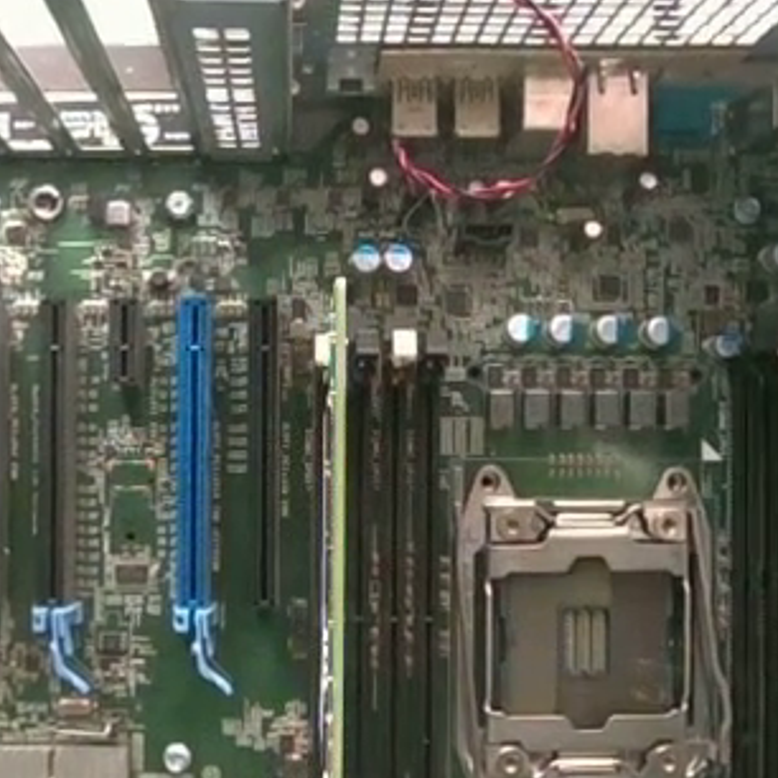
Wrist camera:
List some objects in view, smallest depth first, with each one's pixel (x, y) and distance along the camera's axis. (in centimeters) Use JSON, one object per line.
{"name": "blue expansion slot", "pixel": [194, 608], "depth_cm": 28.9}
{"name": "black RAM slot", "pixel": [57, 433], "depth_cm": 29.3}
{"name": "black RAM slot", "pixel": [265, 385], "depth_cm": 29.3}
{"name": "black RAM slot", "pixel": [128, 357], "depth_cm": 29.3}

